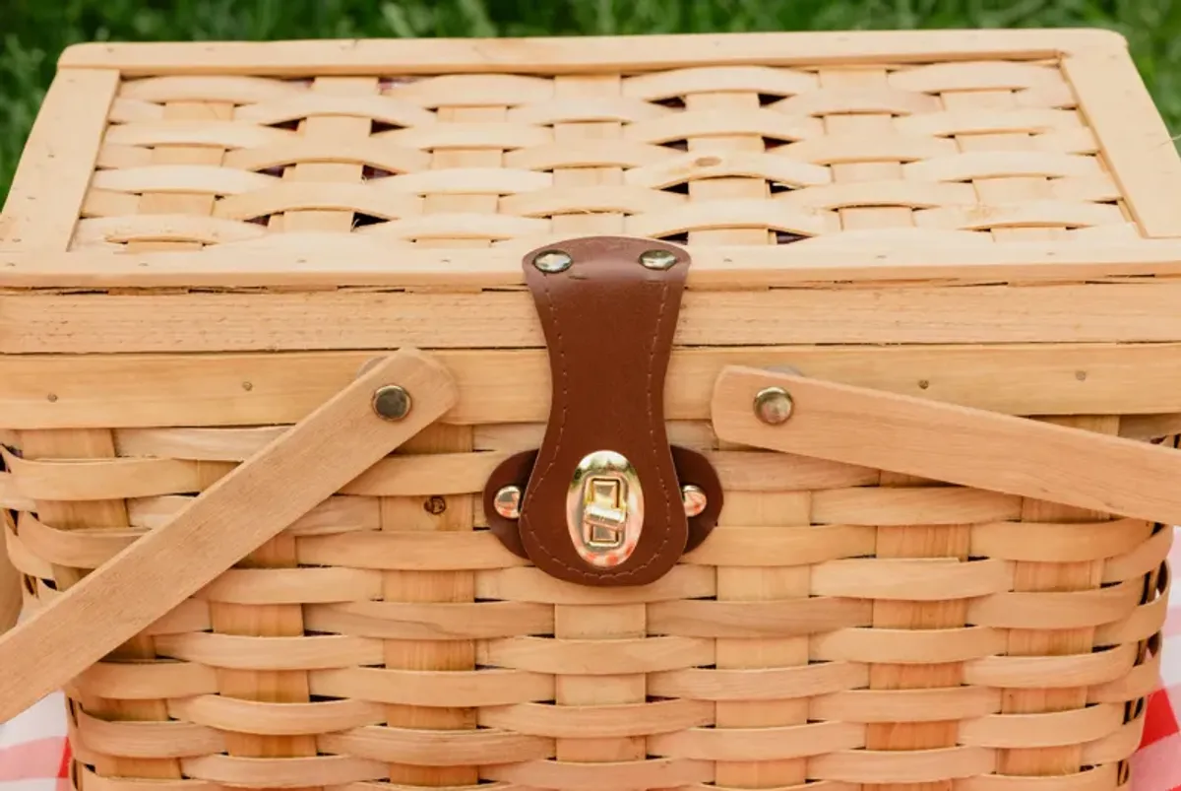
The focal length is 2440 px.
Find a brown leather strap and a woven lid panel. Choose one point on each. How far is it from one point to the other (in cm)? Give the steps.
Brown leather strap: pixel (606, 400), depth: about 70.1 cm
Woven lid panel: pixel (633, 160), depth: about 76.9 cm
Offset in the image plane: about 7.6 cm
Depth offset = 76.9 - 70.1 = 6.8 cm
Distance = sqrt(offset in the image plane^2 + depth offset^2) = sqrt(7.6^2 + 6.8^2) = 10.2 cm
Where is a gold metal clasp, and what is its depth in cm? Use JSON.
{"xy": [604, 508], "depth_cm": 71.5}
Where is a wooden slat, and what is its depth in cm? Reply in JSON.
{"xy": [571, 54], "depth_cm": 82.7}
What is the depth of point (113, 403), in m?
0.71
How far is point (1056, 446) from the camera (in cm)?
70.3
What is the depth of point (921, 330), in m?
0.70
